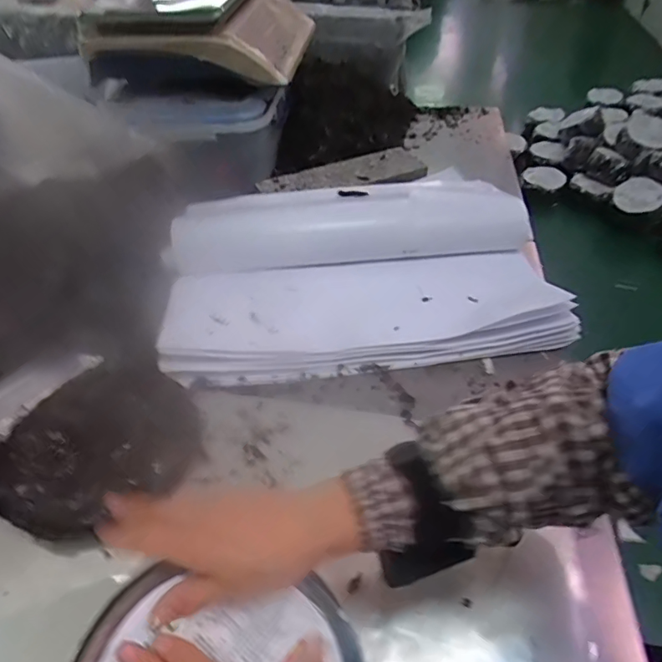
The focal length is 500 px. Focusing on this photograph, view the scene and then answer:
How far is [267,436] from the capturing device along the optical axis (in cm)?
53.9

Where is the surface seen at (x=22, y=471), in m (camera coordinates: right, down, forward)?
(-0.300, 0.136, 0.488)

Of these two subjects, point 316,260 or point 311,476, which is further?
point 316,260

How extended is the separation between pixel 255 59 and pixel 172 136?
174mm

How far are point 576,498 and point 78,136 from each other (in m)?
0.77

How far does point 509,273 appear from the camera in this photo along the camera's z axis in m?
0.70

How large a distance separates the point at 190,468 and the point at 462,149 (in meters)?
0.86

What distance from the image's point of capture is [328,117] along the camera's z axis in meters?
1.00

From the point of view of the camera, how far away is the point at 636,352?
0.32 meters

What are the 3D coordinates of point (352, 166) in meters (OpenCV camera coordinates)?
(0.039, -0.297, 0.910)

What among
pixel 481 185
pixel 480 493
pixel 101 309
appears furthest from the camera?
pixel 481 185

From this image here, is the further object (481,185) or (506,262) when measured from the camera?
(481,185)

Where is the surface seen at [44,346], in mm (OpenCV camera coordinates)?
(-354, 19, 621)

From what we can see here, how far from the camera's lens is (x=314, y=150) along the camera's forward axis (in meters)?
0.96

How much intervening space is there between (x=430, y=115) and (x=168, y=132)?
2.077 ft

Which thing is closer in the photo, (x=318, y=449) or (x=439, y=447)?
(x=439, y=447)

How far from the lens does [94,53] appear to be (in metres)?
0.80

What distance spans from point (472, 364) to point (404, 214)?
0.848ft

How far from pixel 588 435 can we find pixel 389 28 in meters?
1.12

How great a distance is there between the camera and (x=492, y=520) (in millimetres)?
321

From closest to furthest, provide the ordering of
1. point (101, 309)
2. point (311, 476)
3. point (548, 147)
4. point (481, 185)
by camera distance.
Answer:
point (311, 476), point (101, 309), point (481, 185), point (548, 147)

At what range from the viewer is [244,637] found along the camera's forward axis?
0.34 m

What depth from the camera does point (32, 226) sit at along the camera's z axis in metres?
0.65
